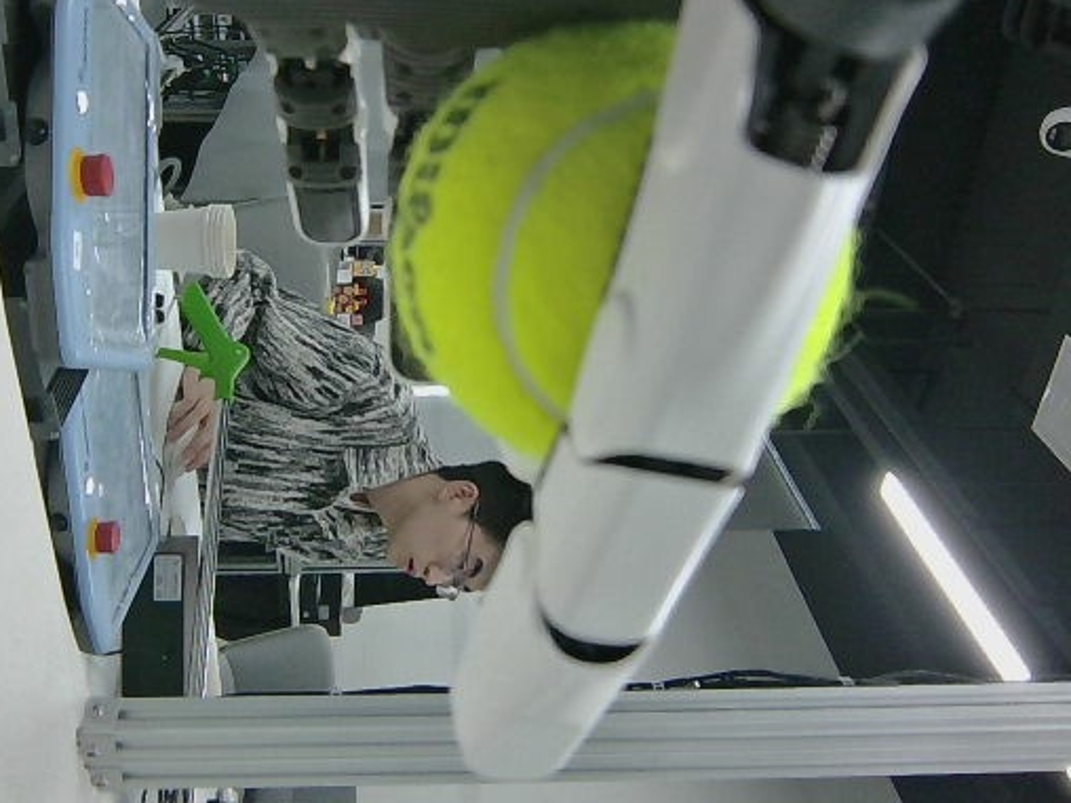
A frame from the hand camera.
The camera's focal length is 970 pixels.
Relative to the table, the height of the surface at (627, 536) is 0.249 metres.
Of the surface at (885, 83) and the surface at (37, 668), the surface at (885, 83) is higher.
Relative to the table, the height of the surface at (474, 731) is 0.236 metres.
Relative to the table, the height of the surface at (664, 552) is 0.253 metres.
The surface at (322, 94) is 0.212 metres above the table.
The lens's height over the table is 0.226 metres.
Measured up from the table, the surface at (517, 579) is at 0.240 metres.
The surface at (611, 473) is 0.247 metres above the table.
